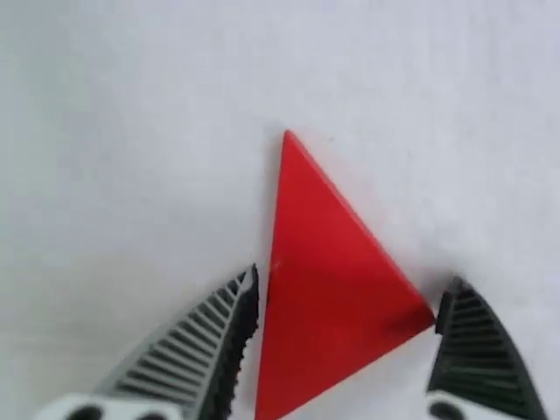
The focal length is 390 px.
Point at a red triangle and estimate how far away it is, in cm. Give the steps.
Location: (343, 306)
Opposite edges: (271, 275), (414, 289)
Size in pixels = √((414 − 271)² + (289 − 275)²) = 144 px
Actual size ≈ 4.3 cm
Distance from the camera = focal length × actual size / size in pixels = 390 × 4.3 / 144 = 11.6 cm
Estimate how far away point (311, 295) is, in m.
0.123
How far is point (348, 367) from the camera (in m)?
0.128
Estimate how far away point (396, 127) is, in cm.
10.7
